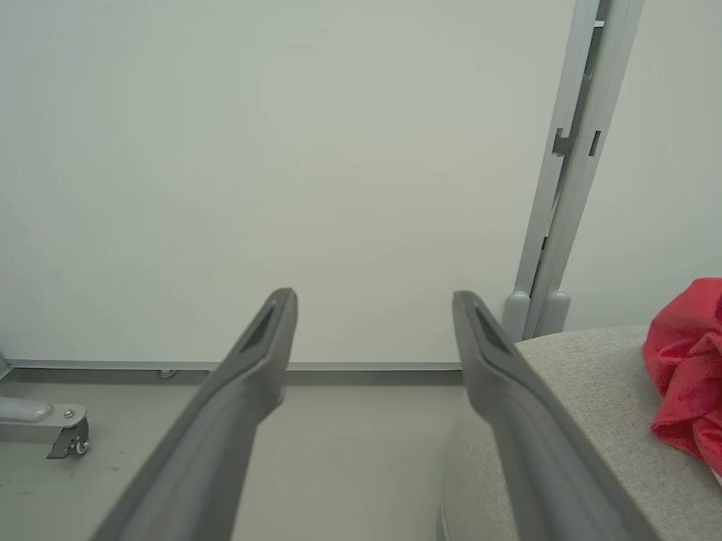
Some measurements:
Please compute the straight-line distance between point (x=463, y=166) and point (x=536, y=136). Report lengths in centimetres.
Approx. 10.6 cm
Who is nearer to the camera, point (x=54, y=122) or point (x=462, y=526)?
Point (x=462, y=526)
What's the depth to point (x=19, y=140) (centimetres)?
Approx. 53.3 cm
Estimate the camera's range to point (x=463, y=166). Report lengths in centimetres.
Approx. 56.3 cm
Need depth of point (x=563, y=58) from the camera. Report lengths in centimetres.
Approx. 49.9 cm
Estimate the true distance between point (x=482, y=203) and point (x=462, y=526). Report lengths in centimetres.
Approx. 41.7 cm
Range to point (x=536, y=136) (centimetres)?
Approx. 54.4 cm
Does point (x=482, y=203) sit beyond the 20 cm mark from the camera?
Yes
